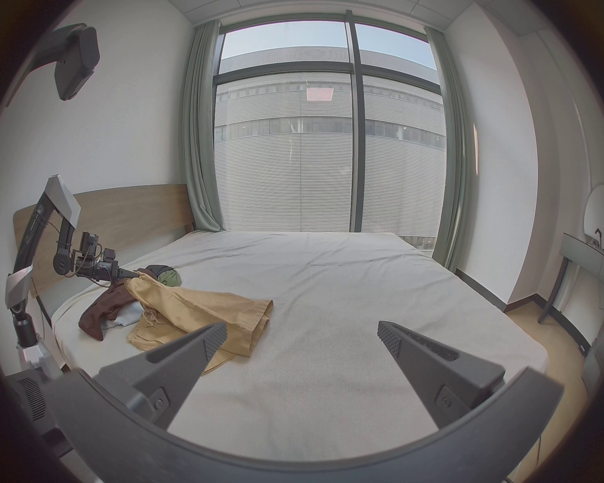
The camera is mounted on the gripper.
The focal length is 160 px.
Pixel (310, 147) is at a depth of 138.6cm.
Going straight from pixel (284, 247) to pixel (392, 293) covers 70.7cm.
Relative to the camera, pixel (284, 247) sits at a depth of 106.8cm.
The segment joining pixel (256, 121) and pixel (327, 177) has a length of 89.4cm.
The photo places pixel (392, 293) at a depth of 55.4cm.
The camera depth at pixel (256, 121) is 132.4cm.
